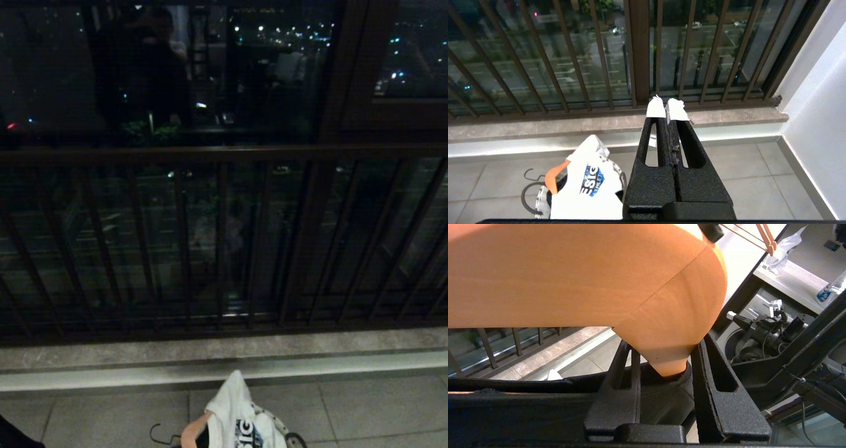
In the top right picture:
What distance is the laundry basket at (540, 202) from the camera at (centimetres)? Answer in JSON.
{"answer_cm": 82.7}

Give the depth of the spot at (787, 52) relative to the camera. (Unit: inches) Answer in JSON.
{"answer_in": 38.3}

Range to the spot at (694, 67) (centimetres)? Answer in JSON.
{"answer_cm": 100.1}

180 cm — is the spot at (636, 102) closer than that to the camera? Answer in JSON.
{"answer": true}

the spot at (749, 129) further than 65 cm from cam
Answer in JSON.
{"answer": true}

